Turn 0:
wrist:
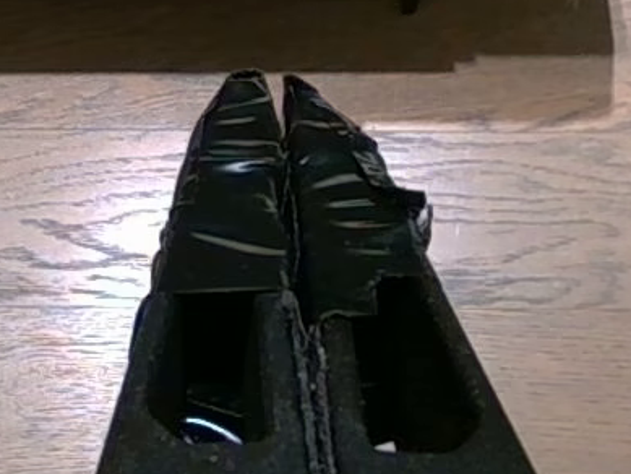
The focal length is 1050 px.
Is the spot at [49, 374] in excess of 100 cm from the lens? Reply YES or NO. NO
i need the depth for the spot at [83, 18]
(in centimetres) Looks like 75.7 cm.
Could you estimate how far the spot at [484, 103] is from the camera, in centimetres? That's 77.3 cm.
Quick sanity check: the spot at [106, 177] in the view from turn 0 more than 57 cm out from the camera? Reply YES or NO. YES
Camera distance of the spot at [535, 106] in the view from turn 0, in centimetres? Approximately 77.7 cm.
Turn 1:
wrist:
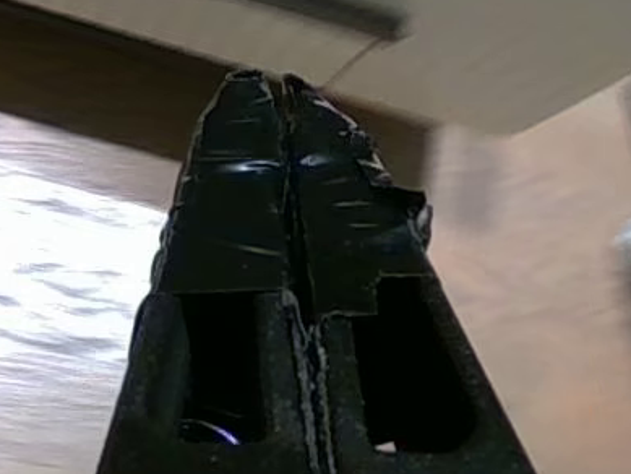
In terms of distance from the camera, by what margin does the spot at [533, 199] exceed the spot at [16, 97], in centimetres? Around 14.0 cm deeper.
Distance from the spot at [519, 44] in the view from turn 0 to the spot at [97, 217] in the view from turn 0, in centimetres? 33.5 cm or so.
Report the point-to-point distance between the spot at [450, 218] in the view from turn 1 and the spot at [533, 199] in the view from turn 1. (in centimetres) Roughly 8.5 cm in a straight line.
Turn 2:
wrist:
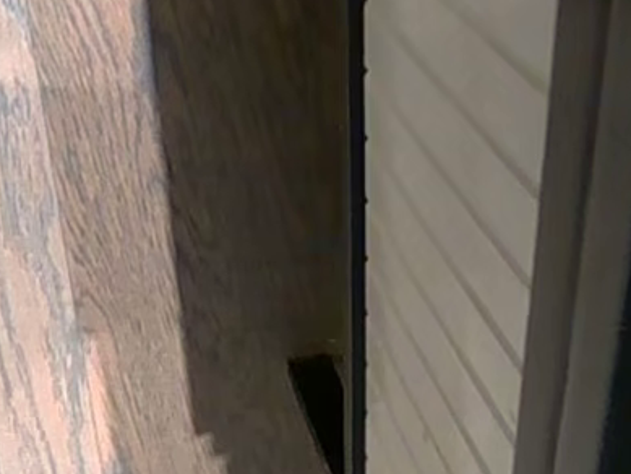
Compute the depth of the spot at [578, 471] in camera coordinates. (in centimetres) It's roughly 16.4 cm from the lens.
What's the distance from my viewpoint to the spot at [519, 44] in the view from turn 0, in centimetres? That's 79.0 cm.
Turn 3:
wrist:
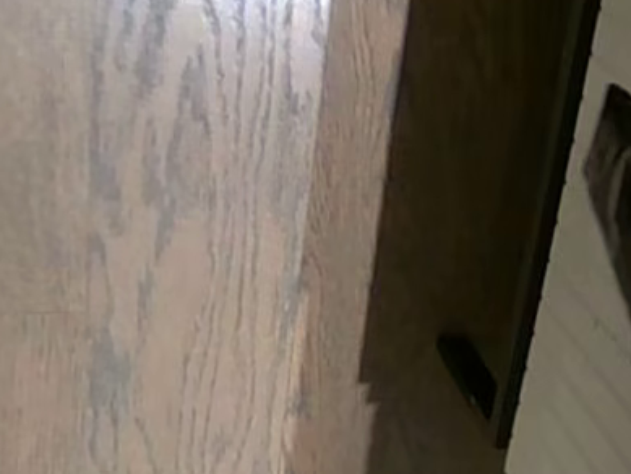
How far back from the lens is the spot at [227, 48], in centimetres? 56.8 cm or so.
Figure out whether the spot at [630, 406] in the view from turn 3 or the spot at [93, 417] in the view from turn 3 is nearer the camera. The spot at [630, 406] in the view from turn 3 is nearer the lens.
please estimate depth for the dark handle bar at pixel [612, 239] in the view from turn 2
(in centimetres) Roughly 14.2 cm from the viewpoint.
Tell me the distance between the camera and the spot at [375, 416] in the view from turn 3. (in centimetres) It's about 70.5 cm away.
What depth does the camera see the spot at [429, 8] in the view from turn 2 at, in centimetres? It's roughly 22.1 cm from the lens.
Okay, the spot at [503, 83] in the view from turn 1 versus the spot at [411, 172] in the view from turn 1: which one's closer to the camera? That would be the spot at [503, 83] in the view from turn 1.
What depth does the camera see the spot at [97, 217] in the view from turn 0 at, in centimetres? Roughly 71.8 cm.
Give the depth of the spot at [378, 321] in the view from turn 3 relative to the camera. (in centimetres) Estimated at 67.2 cm.
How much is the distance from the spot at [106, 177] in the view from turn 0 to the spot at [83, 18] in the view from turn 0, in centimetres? Approximately 12.7 cm.
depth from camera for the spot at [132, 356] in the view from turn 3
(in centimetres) Roughly 64.3 cm.
